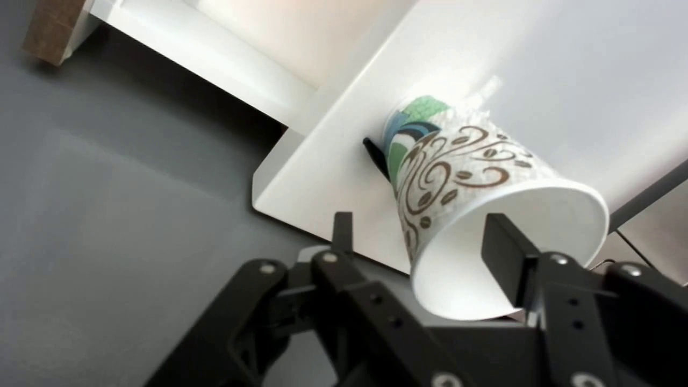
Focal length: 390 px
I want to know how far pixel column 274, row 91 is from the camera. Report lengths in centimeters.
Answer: 31.7 cm
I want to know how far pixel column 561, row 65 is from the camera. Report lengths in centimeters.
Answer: 24.6 cm
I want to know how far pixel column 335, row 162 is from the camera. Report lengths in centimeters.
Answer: 26.5 cm
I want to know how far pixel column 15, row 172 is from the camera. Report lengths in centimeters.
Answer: 20.1 cm
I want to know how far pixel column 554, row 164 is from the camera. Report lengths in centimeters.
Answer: 29.7 cm
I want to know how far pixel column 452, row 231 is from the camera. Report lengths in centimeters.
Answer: 16.6 cm
